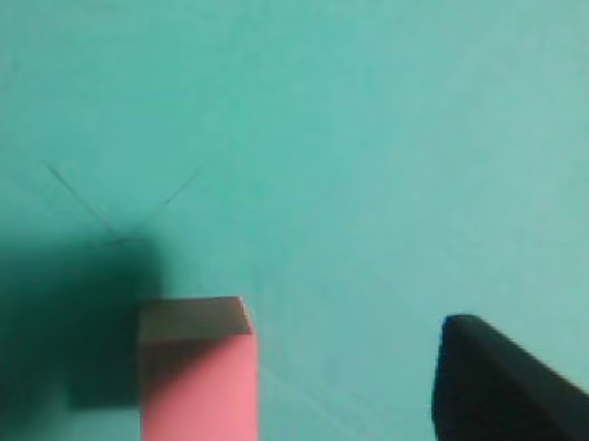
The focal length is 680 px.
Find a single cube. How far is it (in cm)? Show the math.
Location: (198, 372)
Opposite edges: (139, 376), (257, 371)
Apparent span = √((257 - 139)² + (376 - 371)²) = 118 px
True span ≈ 3.1 cm
Distance from the camera = focal length × true span / apparent span = 680 × 3.1 / 118 = 17.9 cm
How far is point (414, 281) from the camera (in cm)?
20.8
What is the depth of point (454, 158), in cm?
20.2
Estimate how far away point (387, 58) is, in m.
0.20
